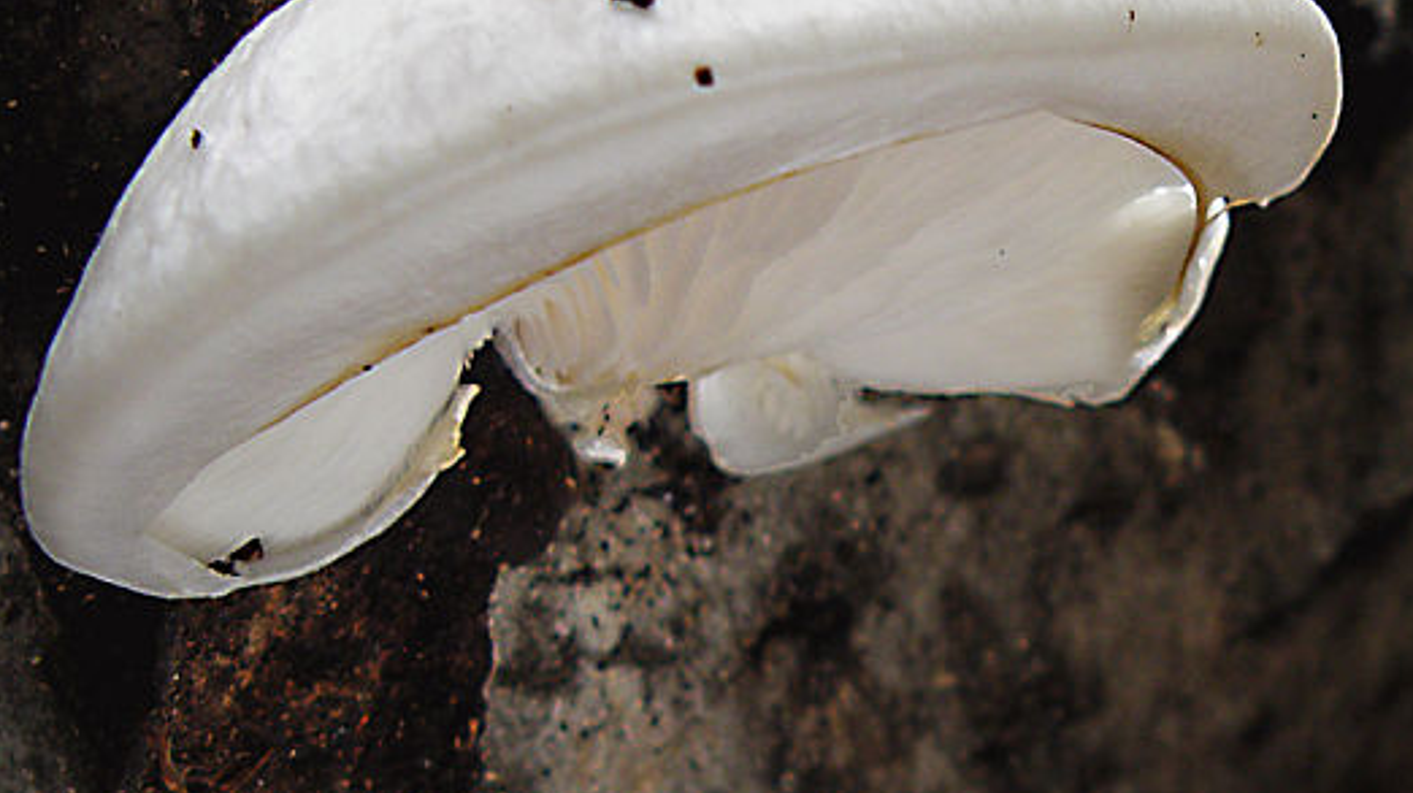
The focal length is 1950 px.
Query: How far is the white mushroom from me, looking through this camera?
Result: approximately 85 mm
